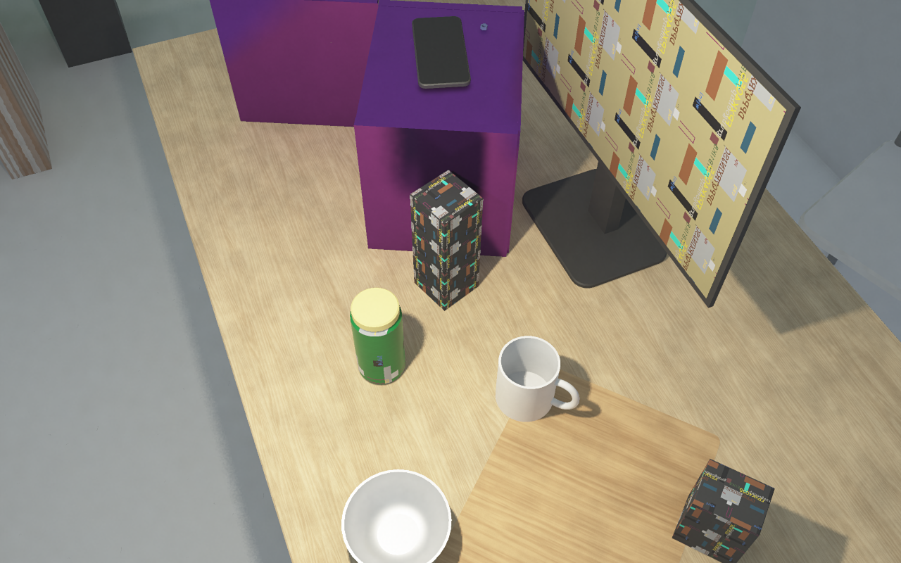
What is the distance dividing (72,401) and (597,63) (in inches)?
63.16

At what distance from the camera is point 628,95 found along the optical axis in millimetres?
1145

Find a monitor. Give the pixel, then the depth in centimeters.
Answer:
(653, 137), 111.9 centimeters

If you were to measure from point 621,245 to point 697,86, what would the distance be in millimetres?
408

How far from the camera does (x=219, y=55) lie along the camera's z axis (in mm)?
1656

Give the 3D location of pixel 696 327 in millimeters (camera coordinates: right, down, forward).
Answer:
(372, 70, 1280)

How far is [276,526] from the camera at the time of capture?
1935 millimetres

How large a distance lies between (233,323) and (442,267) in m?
0.335

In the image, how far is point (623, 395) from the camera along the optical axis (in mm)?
1210

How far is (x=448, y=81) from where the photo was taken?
1.198m

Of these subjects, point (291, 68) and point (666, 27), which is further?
point (291, 68)

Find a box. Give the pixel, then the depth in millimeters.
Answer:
[446, 238], 1160 millimeters

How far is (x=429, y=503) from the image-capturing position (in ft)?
3.575

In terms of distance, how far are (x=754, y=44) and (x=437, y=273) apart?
78.28 inches

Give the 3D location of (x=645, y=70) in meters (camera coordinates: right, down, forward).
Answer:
(0.249, -0.271, 1.085)

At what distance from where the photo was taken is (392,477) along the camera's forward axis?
42.96 inches

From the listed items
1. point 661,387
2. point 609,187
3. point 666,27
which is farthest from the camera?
point 609,187

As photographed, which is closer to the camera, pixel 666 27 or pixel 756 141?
pixel 756 141

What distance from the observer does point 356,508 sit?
107.6 cm
